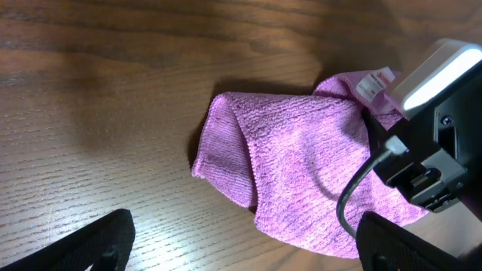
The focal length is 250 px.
(1) If the camera were rotated 180 degrees about its viewing axis, would the small white tag at <380, 77> appear to the left of the gripper?
Solution: Yes
(2) From the camera's view, if a tape measure were pulled out from the gripper to reach the small white tag at <380, 77>, which way would it extend, right or left?
Solution: Right
